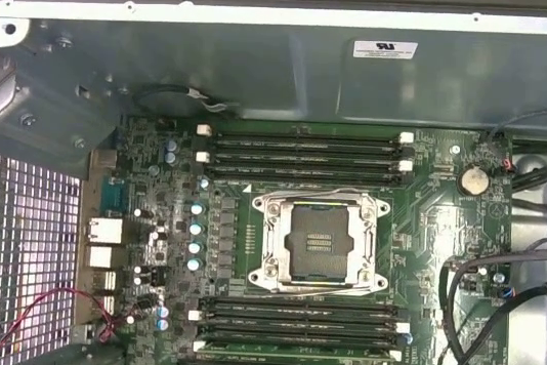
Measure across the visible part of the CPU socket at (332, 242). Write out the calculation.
Physical size ≈ 8.3 cm
Edge pixels: (263, 241), (375, 244)
Apparent size = sqrt((375 - 263)^2 + (244 - 241)^2) = 112 px
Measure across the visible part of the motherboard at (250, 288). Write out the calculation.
Physical size ≈ 24.8 cm
Edge pixels: (100, 288), (437, 288)
Apparent size = 437 - 100 = 337 px
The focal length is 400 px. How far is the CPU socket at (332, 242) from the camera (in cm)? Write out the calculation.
Depth = focal length * physical size / apparent size = 400 * 8.3 / 112 = 29.6 cm
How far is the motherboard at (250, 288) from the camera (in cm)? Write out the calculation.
Depth = focal length * physical size / apparent size = 400 * 24.8 / 337 = 29.4 cm
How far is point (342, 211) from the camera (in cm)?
30.3
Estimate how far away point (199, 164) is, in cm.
30.4
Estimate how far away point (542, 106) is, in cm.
25.9
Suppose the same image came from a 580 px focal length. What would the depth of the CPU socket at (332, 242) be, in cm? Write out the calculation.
Depth = focal length * physical size / apparent size = 580 * 8.3 / 112 = 43.0 cm
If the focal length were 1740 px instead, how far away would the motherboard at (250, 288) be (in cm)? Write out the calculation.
Depth = focal length * physical size / apparent size = 1740 * 24.8 / 337 = 128.0 cm
